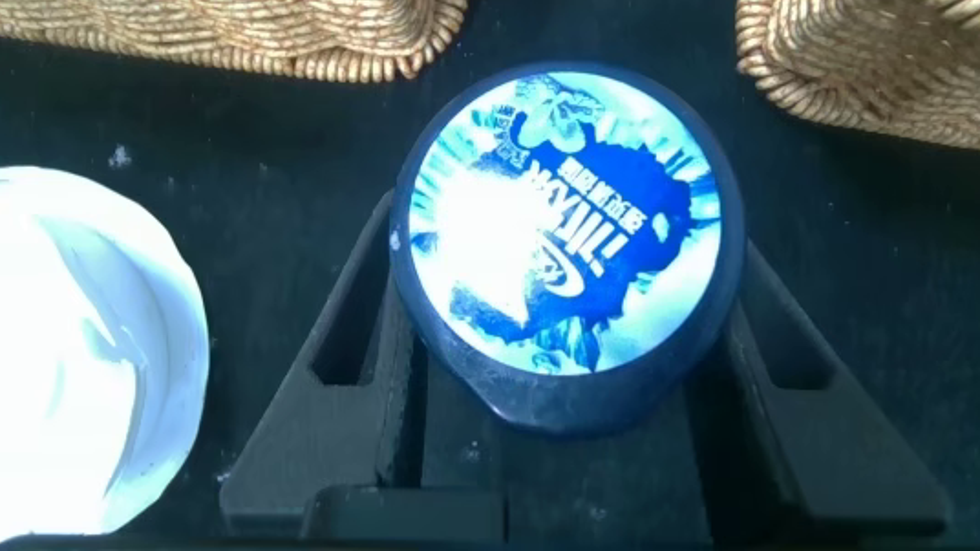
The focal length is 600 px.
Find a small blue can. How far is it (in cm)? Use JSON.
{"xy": [569, 229], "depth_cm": 8.7}
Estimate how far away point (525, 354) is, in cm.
8.3
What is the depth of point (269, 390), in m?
0.158
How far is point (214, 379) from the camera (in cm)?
15.8
